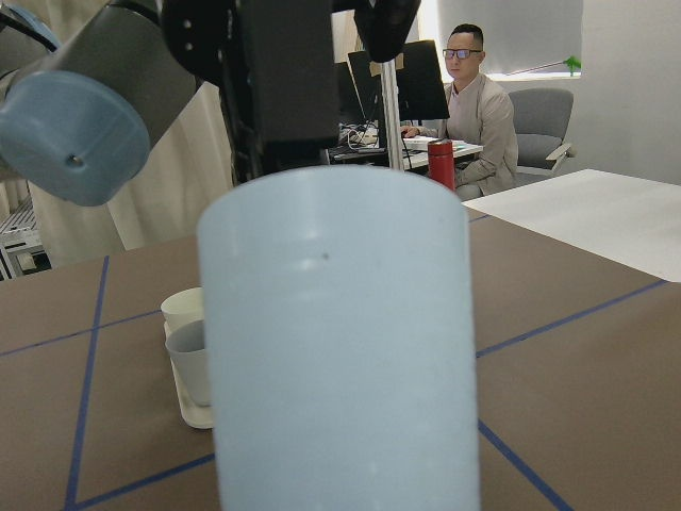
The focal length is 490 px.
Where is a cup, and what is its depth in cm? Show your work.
Position in the image: (185, 346)
Edges: (183, 325), (191, 397)
Apparent size = √((191 − 183)² + (397 − 325)²) = 72 px
Actual size ≈ 8.5 cm
Depth = focal length × actual size ÷ apparent size = 490 × 8.5 ÷ 72 = 57.8 cm
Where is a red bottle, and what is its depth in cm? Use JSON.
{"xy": [441, 151], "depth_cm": 123.8}
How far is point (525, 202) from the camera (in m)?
1.417
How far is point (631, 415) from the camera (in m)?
0.482
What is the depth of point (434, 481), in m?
0.130
